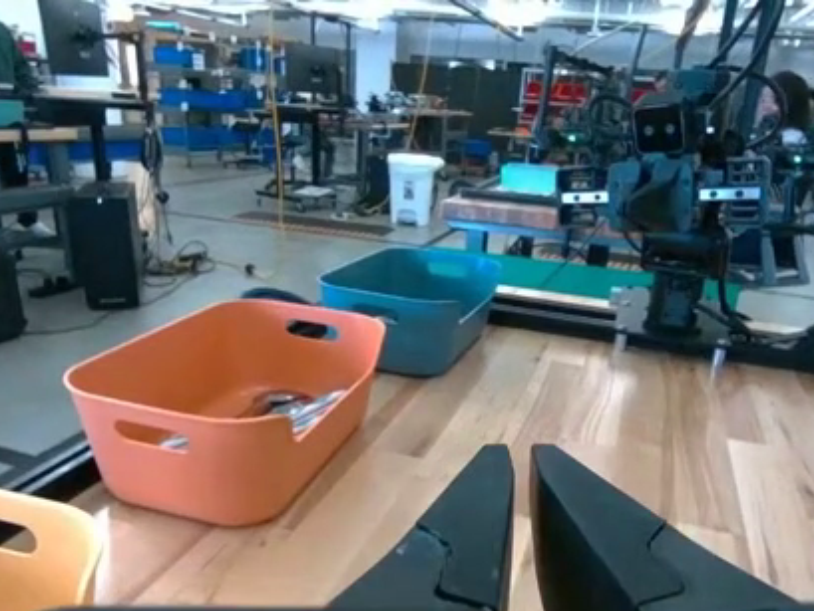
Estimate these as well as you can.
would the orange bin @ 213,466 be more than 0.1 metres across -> yes
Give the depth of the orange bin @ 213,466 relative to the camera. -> 13.9 inches
